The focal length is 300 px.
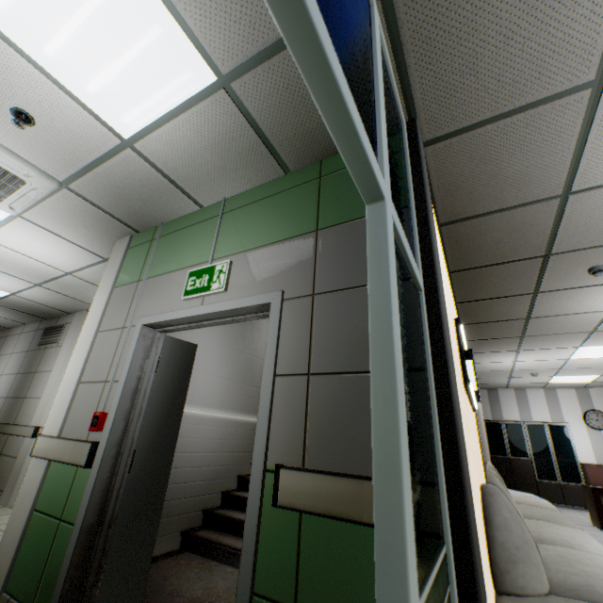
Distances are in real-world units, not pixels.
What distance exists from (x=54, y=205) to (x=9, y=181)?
39cm

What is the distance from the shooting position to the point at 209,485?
4.05 m

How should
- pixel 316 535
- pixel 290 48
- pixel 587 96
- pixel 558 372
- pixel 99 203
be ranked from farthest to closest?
pixel 558 372, pixel 99 203, pixel 587 96, pixel 316 535, pixel 290 48

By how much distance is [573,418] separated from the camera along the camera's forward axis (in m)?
9.28

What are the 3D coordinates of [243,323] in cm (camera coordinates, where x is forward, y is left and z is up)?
(515, 99, -38)

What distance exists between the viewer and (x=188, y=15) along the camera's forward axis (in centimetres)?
161

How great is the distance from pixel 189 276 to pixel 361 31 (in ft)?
6.66

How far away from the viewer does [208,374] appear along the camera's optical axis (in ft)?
14.1

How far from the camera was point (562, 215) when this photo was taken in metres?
2.77

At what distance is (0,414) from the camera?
6043mm

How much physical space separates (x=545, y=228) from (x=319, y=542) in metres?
3.30

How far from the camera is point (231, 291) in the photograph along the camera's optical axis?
7.55ft

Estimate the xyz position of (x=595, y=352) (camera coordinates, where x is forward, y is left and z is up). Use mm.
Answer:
(6250, -6104, -1064)

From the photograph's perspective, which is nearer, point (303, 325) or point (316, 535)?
point (316, 535)

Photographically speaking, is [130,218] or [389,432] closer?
[389,432]

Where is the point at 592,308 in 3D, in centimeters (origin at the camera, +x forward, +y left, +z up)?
(442, -426, -10)

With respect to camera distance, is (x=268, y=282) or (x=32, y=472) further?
(x=32, y=472)

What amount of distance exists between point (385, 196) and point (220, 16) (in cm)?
152

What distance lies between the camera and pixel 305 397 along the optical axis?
5.45ft

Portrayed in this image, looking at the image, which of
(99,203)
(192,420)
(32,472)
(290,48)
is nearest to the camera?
(290,48)

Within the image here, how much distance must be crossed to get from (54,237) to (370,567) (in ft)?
14.8

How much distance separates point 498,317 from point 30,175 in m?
6.22

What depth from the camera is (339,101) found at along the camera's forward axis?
27.1 inches
